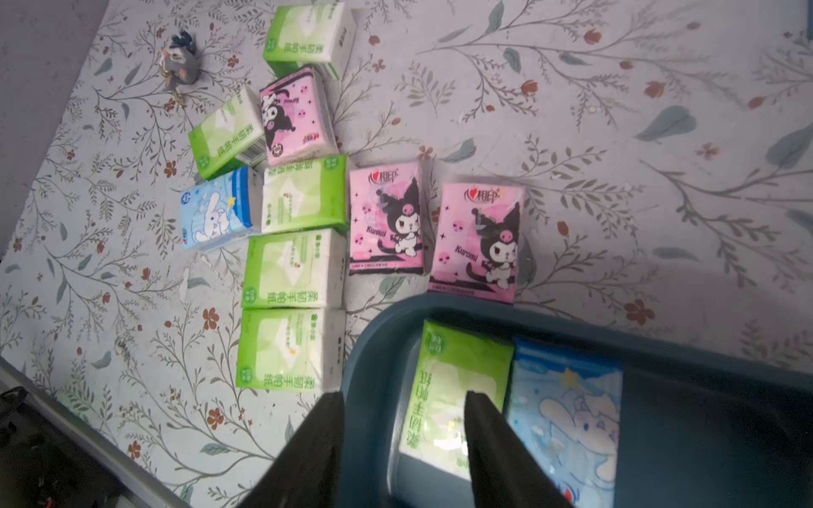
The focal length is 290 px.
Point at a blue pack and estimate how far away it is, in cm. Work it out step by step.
Position in the image: (221, 205)
Edges: (210, 180), (233, 239)
Size in the image = √((233 - 210)² + (239 - 180)²) = 63 px
Physical size ≈ 5.5 cm
Distance from the camera = focal length · physical size / size in the image = 290 · 5.5 / 63 = 25.3 cm
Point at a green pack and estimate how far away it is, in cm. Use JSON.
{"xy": [464, 362], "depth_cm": 16.2}
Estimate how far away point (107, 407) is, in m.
0.27
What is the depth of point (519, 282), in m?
0.19
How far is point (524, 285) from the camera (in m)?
0.19
